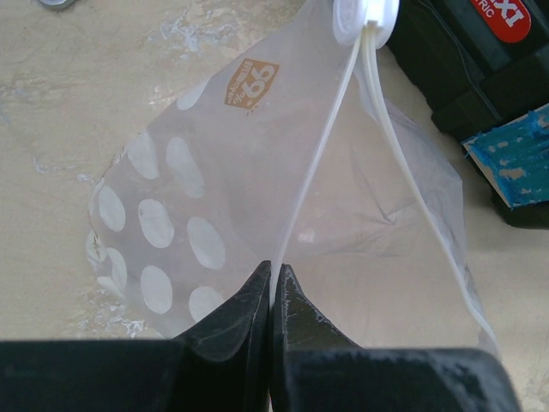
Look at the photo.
> Compare the depth of the surface at 269,282 and the surface at 179,71; which is closer to the camera? Tell me briefly.
The surface at 269,282 sits closer.
> Compare the depth of the surface at 422,32 and the surface at 528,303; which is closer to the camera? Tell me briefly.
The surface at 422,32 sits closer.
> Taking 14 cm as the threshold, is the surface at 99,311 beyond it from the camera? (Y/N)
Y
> What's the z-distance of the surface at 485,196 from the camera? Round it. Tell me briefly.
The camera is 36 cm from the surface at 485,196.
